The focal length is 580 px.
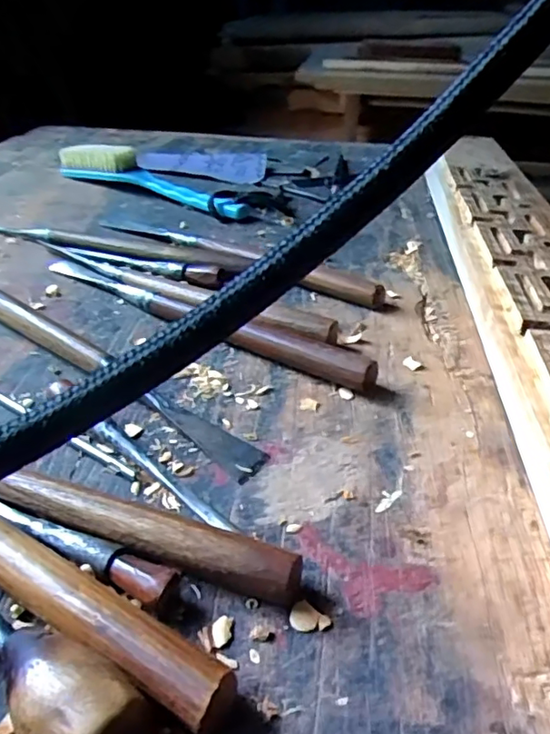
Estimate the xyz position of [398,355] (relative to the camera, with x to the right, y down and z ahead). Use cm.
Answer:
(7.3, -0.7, 34.0)

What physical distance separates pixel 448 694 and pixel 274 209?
0.427 metres

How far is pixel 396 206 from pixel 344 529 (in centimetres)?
41.2

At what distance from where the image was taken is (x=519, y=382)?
0.280 metres

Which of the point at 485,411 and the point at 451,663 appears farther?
the point at 485,411

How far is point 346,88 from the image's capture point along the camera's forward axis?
73.41 inches

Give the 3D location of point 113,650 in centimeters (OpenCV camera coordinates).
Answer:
(-4.8, 8.5, 17.3)

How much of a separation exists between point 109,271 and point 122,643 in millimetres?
287

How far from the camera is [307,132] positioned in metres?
2.570

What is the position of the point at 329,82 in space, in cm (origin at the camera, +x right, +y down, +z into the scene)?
(17.4, -90.2, 183.5)

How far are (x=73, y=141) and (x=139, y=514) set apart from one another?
64.9 centimetres

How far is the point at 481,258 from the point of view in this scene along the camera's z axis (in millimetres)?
399

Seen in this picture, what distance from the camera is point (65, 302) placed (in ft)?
1.264

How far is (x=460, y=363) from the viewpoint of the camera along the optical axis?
0.334m

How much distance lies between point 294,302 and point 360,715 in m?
0.268

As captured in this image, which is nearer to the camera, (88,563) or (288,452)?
(88,563)

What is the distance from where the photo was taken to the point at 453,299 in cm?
40.2

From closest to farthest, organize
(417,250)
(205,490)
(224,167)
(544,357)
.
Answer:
(205,490) → (544,357) → (417,250) → (224,167)

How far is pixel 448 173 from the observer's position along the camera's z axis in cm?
55.3

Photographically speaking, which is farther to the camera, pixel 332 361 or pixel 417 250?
pixel 417 250

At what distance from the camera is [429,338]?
35.9 cm

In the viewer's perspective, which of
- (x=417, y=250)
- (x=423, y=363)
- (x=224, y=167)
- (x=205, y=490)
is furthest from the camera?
(x=224, y=167)

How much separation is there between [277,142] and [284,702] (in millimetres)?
707
